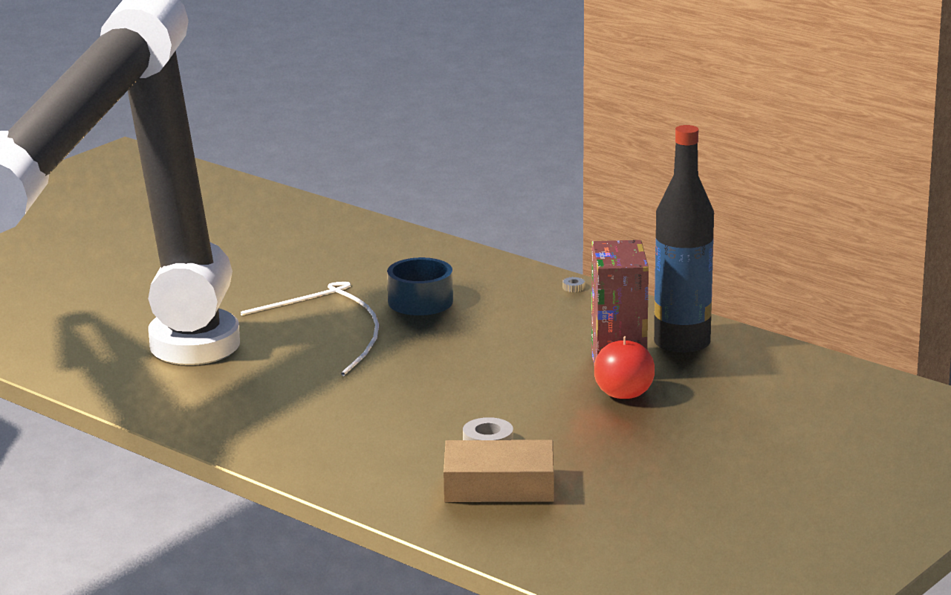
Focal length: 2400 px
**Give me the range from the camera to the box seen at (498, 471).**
2.81 m

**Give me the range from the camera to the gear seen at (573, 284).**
3.38 m

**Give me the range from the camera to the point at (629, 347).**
3.04 m

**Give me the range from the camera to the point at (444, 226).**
6.01 m

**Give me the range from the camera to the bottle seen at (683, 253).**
3.14 m

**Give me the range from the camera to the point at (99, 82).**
2.94 m

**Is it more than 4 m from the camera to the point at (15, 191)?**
No

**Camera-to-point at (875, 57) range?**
4.77 m

